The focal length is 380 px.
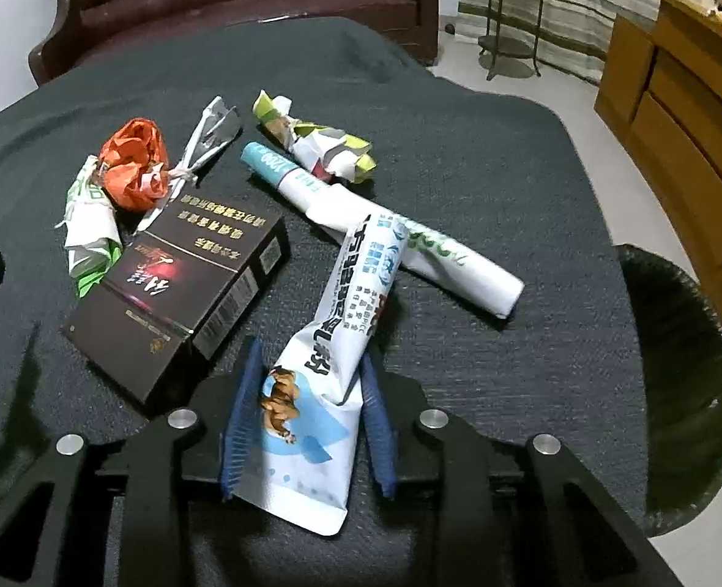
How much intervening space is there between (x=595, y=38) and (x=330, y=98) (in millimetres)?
1935

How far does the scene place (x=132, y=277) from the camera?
0.414ft

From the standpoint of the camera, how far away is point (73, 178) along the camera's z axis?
0.201 metres

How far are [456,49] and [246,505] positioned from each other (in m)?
2.098

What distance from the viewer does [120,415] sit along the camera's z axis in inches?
4.62

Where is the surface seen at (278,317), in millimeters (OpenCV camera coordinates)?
(-32, 10, 143)

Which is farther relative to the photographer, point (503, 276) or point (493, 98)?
point (493, 98)

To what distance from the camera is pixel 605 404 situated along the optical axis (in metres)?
0.114

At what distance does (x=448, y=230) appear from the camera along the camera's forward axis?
162 mm

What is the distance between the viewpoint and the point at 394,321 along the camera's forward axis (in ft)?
0.457

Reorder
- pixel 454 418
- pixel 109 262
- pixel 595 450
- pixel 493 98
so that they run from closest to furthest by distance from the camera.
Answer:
1. pixel 454 418
2. pixel 595 450
3. pixel 109 262
4. pixel 493 98

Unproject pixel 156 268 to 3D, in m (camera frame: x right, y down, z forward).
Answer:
(-0.077, -0.008, 0.129)

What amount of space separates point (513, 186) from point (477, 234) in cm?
4.3

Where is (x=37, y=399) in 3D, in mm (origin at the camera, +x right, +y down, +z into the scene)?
(-140, 53, 117)

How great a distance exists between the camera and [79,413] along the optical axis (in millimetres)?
116

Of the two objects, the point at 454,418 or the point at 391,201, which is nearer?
the point at 454,418

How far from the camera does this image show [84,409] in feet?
0.384

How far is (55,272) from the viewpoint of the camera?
0.156 meters

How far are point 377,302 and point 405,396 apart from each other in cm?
2.9

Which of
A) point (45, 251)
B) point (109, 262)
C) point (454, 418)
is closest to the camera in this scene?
point (454, 418)

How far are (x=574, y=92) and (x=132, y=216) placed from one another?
6.303 feet

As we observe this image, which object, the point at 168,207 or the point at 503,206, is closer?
the point at 168,207

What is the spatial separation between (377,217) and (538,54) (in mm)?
2047
